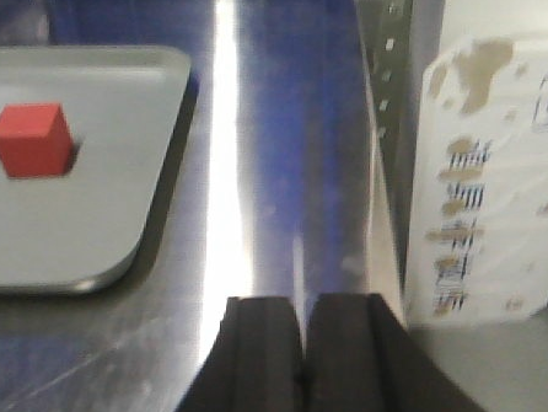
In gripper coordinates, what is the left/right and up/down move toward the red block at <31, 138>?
left: 162 mm, then down: 43 mm
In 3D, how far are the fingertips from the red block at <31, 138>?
302 mm
